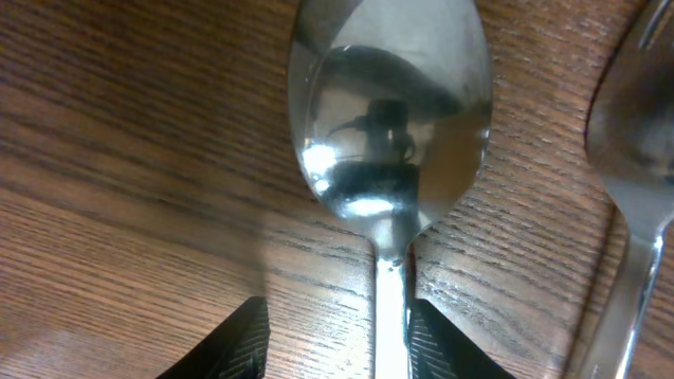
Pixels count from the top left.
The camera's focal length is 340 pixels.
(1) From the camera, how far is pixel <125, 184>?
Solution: 9.4 centimeters
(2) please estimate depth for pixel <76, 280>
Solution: 10.3 centimeters
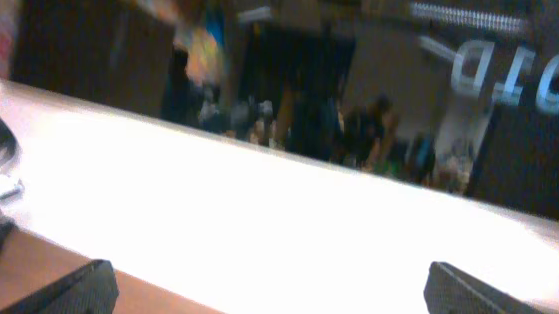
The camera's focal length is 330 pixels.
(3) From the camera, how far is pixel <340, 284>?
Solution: 69.5 centimeters
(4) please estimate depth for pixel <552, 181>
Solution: 68.2 centimeters
